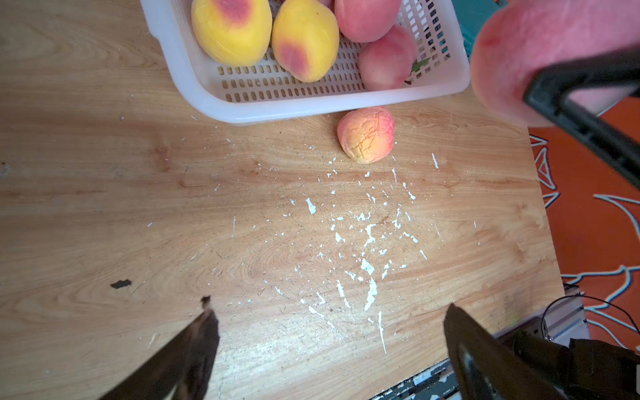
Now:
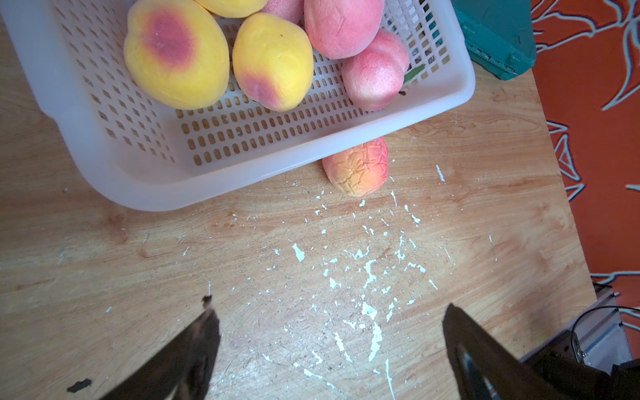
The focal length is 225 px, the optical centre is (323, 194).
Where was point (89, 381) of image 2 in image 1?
[129, 282]
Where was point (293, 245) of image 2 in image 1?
[307, 199]
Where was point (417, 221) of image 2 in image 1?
[413, 198]
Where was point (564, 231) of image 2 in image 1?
[539, 230]
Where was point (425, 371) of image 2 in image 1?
[412, 328]
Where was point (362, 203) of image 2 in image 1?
[367, 174]
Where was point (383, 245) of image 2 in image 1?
[382, 213]
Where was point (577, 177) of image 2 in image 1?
[553, 186]
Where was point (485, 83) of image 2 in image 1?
[478, 90]
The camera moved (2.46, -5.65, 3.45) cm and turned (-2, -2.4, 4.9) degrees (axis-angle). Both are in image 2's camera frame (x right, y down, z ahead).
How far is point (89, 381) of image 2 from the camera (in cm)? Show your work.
In image 1: (129, 282)
Lens distortion: small, but non-square pixels can throw off triangulation
Depth ≈ 17.4 cm
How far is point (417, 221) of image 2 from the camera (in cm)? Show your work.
In image 1: (413, 198)
Lens distortion: small
Corrected for the turn = (413, 198) rotated by (2, 2.4, -4.9) degrees = (424, 182)
Shift in y = 182 − 221 = -39 px
Pixels from centre = 182 − 194 = -12 px
Depth = (focal length × move down − pixels from centre × move ahead) / shift = (225 × (-5.65) − (-12) × 3.45) / (-39) = (-1271.25 − (-41.4)) / (-39) = -1229.85 / (-39) = 31.5 cm
